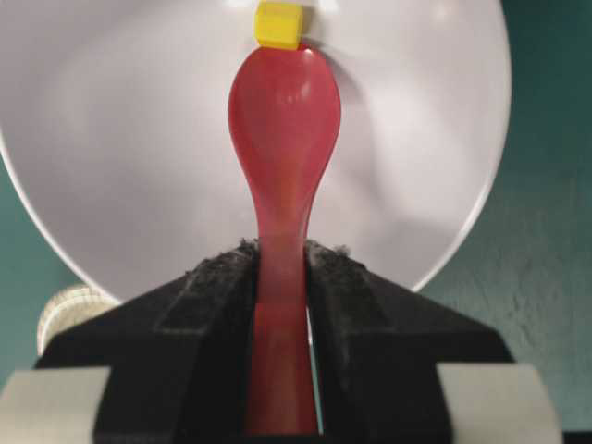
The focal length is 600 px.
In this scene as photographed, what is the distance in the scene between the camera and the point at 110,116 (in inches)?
8.16

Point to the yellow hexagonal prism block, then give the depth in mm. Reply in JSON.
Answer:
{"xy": [276, 24], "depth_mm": 192}

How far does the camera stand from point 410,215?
199 mm

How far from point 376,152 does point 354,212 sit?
23 millimetres

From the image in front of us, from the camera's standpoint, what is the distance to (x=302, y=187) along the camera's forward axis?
171 mm

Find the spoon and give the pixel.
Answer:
(282, 129)

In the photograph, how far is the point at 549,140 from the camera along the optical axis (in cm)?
22.4

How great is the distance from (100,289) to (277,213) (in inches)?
2.69

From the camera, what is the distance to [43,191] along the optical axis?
0.623ft

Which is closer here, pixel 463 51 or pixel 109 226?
pixel 463 51

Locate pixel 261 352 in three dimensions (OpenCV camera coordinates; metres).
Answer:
(-0.008, 0.031, 0.150)

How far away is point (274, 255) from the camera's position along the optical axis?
16.2cm

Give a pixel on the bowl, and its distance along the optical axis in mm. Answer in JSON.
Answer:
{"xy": [112, 149], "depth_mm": 208}

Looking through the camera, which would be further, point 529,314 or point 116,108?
point 529,314

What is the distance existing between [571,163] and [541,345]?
0.080m

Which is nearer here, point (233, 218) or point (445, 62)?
point (445, 62)

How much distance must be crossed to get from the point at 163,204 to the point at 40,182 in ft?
0.144

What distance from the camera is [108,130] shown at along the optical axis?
0.680 feet

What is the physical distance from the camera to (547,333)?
25.4cm

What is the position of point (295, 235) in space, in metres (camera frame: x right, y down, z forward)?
(0.001, 0.001, 0.164)
